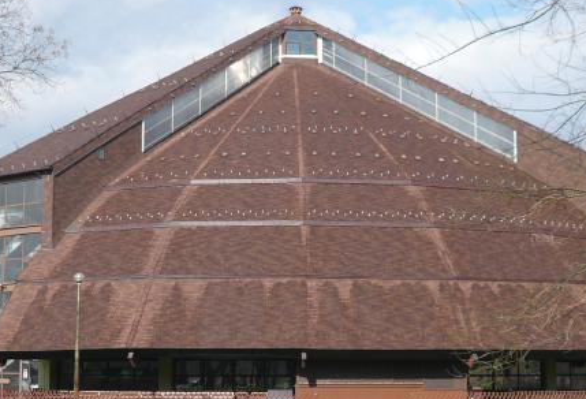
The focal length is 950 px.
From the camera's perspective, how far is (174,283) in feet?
148

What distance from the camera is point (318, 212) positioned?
4804cm

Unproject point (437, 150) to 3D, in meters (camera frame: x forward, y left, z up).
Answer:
(54.22, -8.31, 2.78)

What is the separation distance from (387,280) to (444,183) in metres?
8.28

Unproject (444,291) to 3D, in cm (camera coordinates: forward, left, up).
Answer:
(4488, -722, -439)

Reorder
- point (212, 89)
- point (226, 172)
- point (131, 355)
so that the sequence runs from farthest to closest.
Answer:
point (212, 89) → point (226, 172) → point (131, 355)

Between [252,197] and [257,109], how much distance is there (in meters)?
9.98

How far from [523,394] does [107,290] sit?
20649mm

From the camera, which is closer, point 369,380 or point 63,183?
point 369,380

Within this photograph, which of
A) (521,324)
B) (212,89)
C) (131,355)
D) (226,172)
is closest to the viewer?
(521,324)

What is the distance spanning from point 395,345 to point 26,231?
2291 cm

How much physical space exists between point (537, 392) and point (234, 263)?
52.5 feet

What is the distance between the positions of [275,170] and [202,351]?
36.6 feet

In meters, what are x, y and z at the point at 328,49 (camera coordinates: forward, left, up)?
(64.98, -2.44, 10.23)

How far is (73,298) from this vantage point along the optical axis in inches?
1812

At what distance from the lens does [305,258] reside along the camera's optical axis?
45639mm

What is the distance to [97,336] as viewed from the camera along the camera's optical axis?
142ft

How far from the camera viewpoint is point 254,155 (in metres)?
52.2

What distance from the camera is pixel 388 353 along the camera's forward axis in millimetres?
43171

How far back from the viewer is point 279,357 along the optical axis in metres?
45.5

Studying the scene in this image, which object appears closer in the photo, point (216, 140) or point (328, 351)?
point (328, 351)

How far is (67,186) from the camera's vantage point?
52472 millimetres
